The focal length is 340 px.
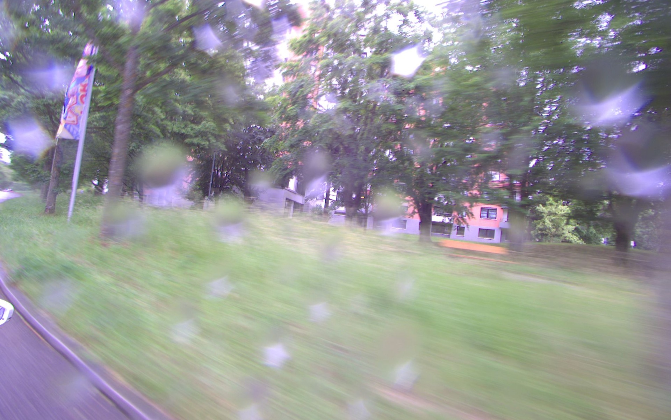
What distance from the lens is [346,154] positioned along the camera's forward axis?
2311 cm

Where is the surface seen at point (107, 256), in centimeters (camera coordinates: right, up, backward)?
(-425, -66, -639)

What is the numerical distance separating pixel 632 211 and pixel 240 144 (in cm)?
2723

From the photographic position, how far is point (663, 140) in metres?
2.72

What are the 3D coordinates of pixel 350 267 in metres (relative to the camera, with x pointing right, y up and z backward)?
(0.21, -0.77, -5.76)

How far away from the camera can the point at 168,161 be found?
23069 mm

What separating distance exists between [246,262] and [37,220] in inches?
398

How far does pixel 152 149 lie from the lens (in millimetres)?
19714

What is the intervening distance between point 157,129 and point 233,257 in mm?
13326

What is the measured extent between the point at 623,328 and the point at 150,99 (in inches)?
369

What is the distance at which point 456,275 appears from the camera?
4.92m

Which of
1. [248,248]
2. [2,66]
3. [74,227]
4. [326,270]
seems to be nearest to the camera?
[326,270]

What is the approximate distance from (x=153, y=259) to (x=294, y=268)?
3048 millimetres

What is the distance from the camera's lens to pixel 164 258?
6.87 m

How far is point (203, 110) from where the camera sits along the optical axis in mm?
7675

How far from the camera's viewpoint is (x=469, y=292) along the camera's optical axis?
17.9 feet

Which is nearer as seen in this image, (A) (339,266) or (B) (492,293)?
(B) (492,293)

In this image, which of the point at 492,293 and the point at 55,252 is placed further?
the point at 55,252

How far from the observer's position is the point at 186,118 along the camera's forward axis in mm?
23722

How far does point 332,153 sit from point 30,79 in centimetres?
2040

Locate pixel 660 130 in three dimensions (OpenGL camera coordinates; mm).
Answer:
(2578, 683, -2745)

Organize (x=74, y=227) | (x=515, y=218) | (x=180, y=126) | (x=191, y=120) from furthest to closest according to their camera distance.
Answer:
(x=191, y=120) → (x=180, y=126) → (x=515, y=218) → (x=74, y=227)

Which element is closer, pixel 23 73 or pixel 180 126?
pixel 23 73
